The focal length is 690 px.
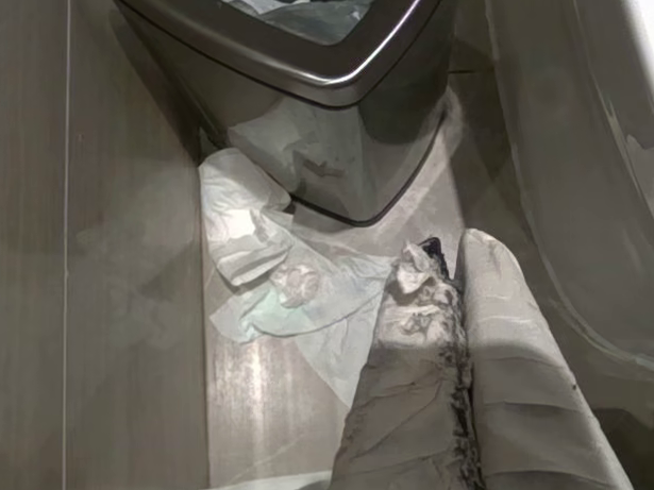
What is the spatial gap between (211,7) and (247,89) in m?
0.062

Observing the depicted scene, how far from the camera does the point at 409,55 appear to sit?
1.651ft

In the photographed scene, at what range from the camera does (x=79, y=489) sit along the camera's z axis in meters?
0.436

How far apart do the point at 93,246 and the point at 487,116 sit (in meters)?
0.448

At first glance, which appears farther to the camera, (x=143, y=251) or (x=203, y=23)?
(x=143, y=251)

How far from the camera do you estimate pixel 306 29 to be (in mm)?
486

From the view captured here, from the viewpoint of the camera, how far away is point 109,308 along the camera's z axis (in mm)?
507

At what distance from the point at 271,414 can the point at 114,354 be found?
218mm

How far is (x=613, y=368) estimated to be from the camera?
665mm

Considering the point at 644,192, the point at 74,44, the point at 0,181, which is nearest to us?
the point at 644,192

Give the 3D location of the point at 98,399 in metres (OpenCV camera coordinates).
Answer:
(-0.152, 0.104, 0.476)

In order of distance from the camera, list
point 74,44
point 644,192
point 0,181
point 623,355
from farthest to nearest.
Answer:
point 623,355 → point 74,44 → point 0,181 → point 644,192

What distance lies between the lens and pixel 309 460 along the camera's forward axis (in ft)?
2.186

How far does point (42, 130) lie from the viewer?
1.466ft

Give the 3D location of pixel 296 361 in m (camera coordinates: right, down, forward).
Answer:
(-0.029, 0.116, 0.697)

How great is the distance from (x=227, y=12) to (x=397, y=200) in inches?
12.66

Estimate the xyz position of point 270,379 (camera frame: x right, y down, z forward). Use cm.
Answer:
(-5.5, 13.4, 69.4)

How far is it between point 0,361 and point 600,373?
20.97 inches

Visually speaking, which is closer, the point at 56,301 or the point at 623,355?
the point at 56,301

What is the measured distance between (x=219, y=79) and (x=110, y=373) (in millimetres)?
223

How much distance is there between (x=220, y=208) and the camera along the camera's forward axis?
726mm

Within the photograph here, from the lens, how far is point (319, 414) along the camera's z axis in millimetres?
678

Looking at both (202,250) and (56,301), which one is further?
(202,250)
